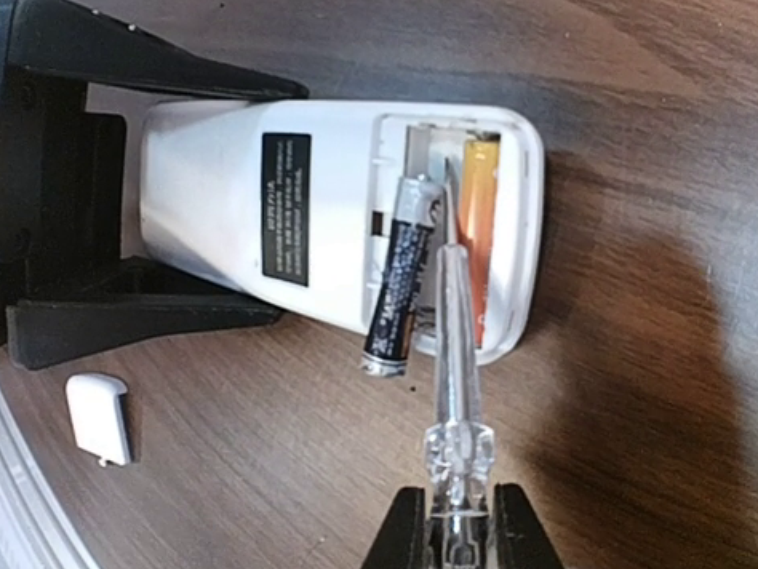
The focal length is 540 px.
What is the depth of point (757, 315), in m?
0.098
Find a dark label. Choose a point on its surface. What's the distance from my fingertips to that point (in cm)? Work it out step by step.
Where the fingertips would meet: pixel (459, 510), depth: about 9.2 cm
Dark label: pixel (285, 151), depth: about 12.6 cm
Ahead = object depth - fingertip depth = 12.6 - 9.2 = 3.4 cm
Right of the fingertips: about -4.1 cm
Down from the fingertips: about -7.1 cm
Total distance = sqrt(ahead^2 + right^2 + down^2) = sqrt(3.4^2 + (-4.1)^2 + (-7.1)^2) = 8.9 cm
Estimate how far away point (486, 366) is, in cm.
12.3
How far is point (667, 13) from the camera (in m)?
0.116
